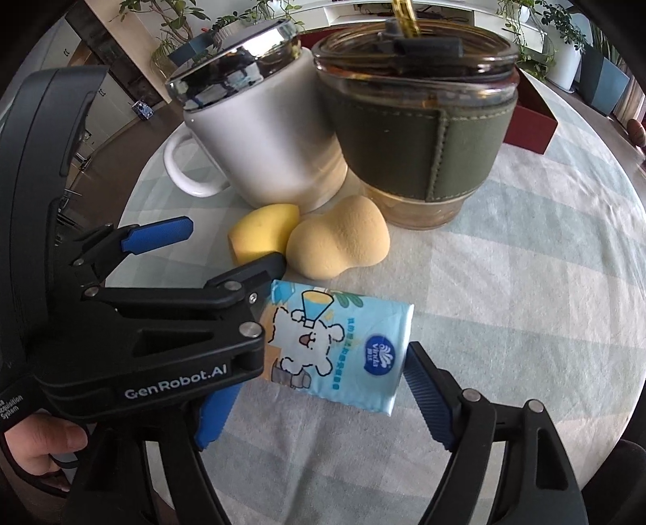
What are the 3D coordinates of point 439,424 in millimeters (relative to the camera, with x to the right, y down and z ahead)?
(40, 49, 67)

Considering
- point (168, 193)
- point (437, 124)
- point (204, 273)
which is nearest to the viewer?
point (437, 124)

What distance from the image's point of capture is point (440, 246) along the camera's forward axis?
13.6 cm

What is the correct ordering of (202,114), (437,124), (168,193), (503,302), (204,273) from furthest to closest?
(168,193)
(204,273)
(503,302)
(202,114)
(437,124)

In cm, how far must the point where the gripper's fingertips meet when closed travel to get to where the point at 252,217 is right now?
8.3

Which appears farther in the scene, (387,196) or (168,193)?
(168,193)

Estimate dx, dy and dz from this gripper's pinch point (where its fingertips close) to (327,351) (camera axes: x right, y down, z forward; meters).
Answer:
(0.001, -0.005, -0.023)

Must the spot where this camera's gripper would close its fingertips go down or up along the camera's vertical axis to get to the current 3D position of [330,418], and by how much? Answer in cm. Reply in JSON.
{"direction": "down", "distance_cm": 3.9}

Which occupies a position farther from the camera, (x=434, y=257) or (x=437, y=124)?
(x=434, y=257)

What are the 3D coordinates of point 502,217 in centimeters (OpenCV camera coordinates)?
(12.0, -4.2, 13.0)

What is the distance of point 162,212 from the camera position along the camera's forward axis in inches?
8.68

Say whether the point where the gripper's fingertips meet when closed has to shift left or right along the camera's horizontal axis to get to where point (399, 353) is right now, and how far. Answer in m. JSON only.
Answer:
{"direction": "right", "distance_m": 0.031}

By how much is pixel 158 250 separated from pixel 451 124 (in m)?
0.248

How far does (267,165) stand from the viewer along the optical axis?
12.0cm

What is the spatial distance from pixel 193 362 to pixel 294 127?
4.30 inches

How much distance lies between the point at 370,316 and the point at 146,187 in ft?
1.091

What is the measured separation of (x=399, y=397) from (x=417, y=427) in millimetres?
20

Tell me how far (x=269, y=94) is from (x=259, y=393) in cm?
15.9

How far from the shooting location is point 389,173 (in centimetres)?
9.4

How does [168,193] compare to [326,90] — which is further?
[168,193]

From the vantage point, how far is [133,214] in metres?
0.244

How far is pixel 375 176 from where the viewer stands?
0.102 meters

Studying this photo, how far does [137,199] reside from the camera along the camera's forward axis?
25.5 centimetres

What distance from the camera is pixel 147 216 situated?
9.04 inches

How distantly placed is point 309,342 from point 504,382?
110mm

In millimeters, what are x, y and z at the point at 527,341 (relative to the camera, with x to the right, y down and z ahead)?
(117, 35, 104)

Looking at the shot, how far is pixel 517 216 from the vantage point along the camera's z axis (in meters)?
0.127
